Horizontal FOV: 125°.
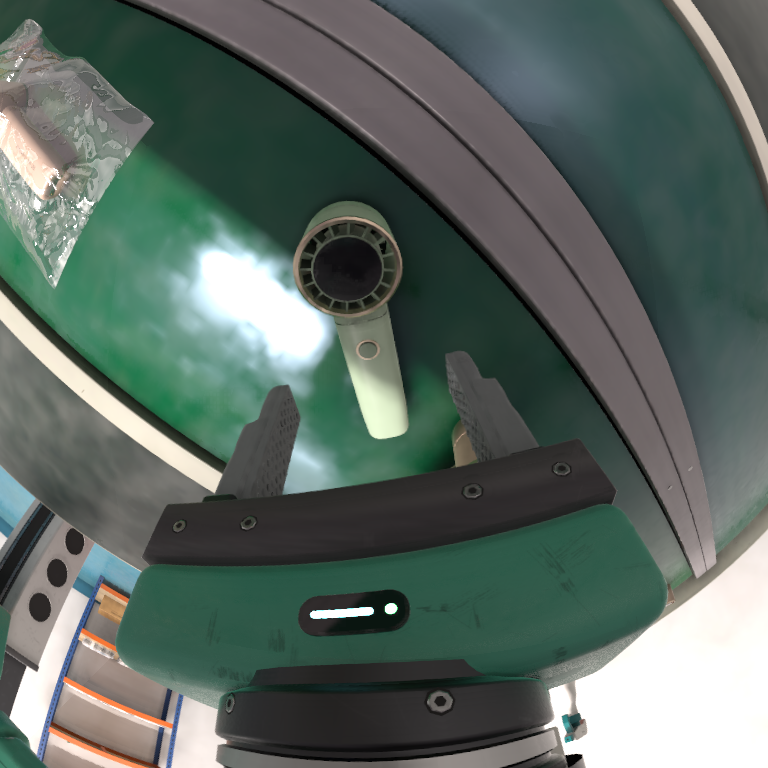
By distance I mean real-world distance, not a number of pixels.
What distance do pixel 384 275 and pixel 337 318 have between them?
3.6 centimetres

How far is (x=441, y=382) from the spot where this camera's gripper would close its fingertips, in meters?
0.10

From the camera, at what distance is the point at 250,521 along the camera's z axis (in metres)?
0.07

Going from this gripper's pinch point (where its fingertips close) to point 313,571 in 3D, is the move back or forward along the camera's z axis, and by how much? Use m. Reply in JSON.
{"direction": "back", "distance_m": 0.106}

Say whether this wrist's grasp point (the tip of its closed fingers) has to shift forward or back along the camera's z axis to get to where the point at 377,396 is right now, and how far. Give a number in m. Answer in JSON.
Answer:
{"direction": "forward", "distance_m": 0.055}

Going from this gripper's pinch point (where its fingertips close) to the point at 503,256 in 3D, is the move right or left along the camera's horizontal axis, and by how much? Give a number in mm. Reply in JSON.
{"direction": "right", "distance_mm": 81}

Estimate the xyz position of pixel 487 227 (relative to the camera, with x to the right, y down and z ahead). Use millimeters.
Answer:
(63, -95, 193)

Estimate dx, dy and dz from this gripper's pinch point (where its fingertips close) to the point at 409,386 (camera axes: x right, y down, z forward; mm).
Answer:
(25, 0, 92)

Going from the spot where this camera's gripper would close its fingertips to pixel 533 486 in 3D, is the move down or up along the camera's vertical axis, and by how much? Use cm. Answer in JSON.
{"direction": "down", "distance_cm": 2.0}

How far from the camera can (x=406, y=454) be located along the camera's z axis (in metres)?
0.29

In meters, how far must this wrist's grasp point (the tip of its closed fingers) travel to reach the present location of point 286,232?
0.12

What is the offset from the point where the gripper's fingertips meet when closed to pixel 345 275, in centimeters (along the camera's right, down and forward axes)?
(-1.2, -5.4, -0.1)

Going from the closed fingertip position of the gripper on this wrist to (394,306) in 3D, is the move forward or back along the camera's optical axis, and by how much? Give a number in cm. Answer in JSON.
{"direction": "forward", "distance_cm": 6.3}

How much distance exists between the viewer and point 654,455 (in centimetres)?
30.2

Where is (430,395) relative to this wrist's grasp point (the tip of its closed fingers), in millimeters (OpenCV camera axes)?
(41, 7, 97)

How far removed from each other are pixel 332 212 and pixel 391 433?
149 mm

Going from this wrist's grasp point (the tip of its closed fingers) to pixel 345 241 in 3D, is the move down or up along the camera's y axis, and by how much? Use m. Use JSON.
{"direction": "up", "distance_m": 0.067}

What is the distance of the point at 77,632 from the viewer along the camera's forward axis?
51.71 inches

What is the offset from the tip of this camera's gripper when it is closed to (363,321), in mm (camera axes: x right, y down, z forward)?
(-4, -35, 21)

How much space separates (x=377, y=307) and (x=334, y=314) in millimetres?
22
